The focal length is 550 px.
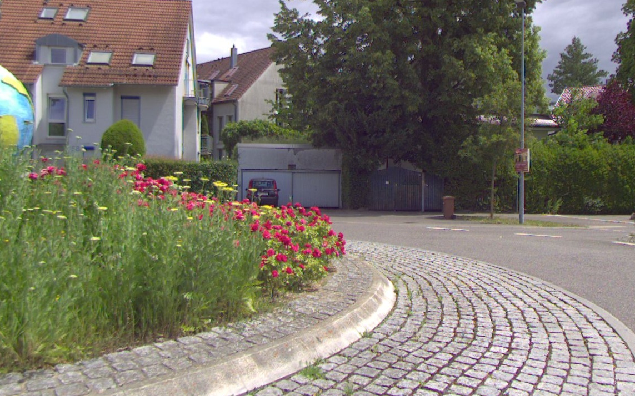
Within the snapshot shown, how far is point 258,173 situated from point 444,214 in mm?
12253

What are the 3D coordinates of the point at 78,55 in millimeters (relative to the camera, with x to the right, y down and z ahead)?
(-12738, -7345, 29646)

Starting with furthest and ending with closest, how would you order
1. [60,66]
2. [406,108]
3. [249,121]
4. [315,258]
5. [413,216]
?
[249,121], [60,66], [406,108], [413,216], [315,258]

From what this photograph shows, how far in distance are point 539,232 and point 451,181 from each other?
38.0 feet

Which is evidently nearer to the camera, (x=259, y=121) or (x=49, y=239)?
(x=49, y=239)

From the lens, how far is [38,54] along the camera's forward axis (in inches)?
1156

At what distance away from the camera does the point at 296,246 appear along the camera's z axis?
7671mm

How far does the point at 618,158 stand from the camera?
2764 centimetres

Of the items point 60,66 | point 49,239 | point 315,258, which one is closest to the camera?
point 49,239

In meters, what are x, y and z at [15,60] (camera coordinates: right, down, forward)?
(-15.65, -6.91, 29.08)

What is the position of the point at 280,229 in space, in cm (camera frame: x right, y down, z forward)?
(-40, 34, 620)

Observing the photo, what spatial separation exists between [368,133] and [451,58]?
5021 mm

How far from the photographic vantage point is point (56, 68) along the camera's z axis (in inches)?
1161

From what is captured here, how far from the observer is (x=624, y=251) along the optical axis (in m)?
11.0

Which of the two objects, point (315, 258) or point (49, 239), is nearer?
point (49, 239)

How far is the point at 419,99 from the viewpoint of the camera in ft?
85.9

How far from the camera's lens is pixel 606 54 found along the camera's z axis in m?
35.5

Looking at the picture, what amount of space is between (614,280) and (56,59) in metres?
30.9

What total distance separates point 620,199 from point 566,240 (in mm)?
17465

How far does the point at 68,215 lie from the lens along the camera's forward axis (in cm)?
463

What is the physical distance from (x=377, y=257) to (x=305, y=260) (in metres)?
3.87

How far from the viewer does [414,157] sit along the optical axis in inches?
1166

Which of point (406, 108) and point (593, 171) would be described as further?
point (593, 171)
